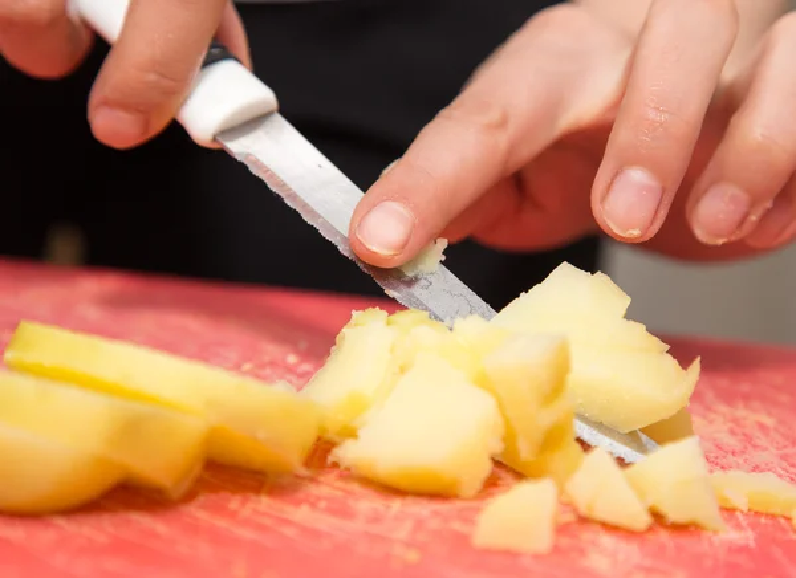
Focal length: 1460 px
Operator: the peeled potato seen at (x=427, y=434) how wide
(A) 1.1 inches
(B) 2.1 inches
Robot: A
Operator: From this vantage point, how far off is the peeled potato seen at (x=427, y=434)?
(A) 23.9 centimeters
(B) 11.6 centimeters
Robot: A
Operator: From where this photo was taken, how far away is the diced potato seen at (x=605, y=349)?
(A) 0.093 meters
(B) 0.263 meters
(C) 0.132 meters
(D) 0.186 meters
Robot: B
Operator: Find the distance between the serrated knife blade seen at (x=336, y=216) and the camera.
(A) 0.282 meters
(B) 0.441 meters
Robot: A
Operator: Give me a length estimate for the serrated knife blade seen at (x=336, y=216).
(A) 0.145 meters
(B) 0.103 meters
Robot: B
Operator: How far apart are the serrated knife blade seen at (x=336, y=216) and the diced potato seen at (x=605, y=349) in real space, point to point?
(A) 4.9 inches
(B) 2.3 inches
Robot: B
